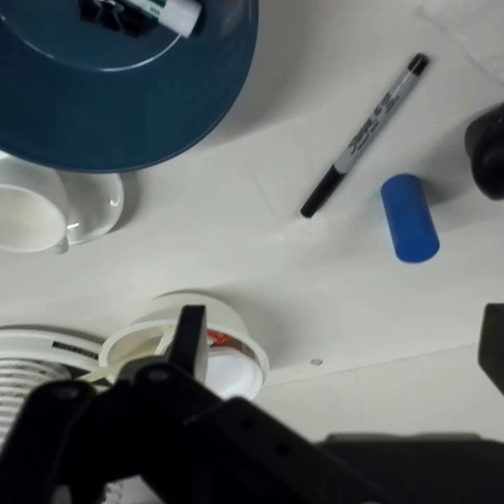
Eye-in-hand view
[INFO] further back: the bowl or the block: the block
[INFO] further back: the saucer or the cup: the saucer
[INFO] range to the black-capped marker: 33.6 centimetres
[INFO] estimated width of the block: 2.9 centimetres
